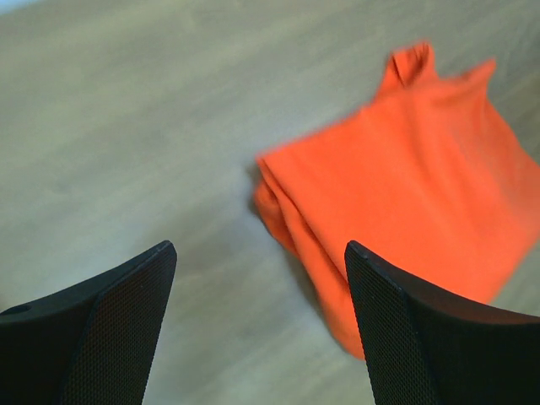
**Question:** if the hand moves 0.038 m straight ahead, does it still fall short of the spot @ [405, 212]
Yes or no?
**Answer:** yes

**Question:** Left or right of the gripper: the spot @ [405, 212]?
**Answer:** right

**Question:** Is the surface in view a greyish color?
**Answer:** Yes, the surface is greyish.

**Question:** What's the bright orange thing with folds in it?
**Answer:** It looks like a folded piece of orange fabric.

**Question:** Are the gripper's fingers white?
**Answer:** No, the gripper's fingers are black.

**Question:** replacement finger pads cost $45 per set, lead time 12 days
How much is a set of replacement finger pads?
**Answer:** A set of replacement finger pads costs $45.

